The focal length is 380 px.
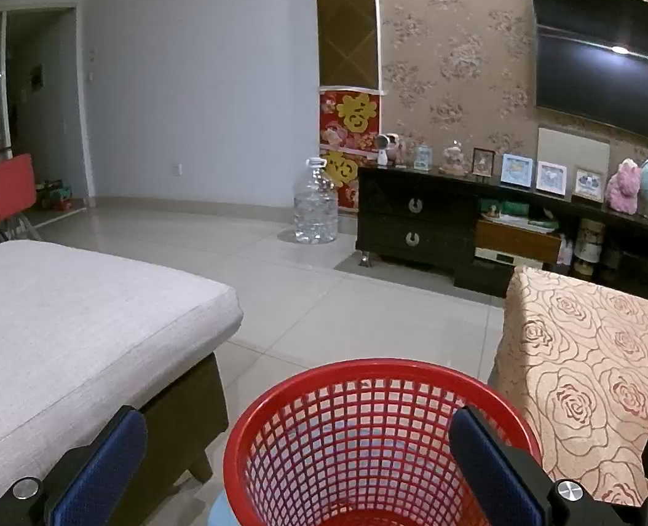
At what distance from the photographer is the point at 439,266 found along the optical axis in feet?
4.99

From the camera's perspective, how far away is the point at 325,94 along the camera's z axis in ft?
6.23

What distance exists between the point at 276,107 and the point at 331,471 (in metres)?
2.10

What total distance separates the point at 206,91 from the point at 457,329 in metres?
2.08

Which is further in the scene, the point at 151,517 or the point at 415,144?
the point at 415,144

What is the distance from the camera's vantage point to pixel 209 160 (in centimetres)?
242.3

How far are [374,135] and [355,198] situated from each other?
1.181 feet

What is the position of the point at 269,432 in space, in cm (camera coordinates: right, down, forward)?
(-4.0, 12.7, 26.4)

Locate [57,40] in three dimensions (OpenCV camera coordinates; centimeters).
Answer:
(-257.1, -236.2, 263.8)

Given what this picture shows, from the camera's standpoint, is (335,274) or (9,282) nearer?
(9,282)

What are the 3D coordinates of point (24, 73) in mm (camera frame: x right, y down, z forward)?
(-3413, -2403, 3024)

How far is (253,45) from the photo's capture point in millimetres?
1989

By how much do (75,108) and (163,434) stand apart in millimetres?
3597

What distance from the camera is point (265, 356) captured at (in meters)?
1.08

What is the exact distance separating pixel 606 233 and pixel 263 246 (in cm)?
163.8

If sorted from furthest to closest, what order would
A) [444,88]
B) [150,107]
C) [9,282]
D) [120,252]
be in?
[150,107] > [120,252] > [444,88] > [9,282]

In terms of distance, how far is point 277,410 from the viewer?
276 millimetres

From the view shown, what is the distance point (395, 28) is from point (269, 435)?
1.95 metres

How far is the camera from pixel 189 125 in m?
2.39

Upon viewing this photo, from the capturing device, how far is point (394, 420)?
12.52 inches

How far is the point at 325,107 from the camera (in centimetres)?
192.4

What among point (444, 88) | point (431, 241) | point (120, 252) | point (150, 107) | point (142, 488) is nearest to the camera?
point (142, 488)

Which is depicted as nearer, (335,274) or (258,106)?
(335,274)
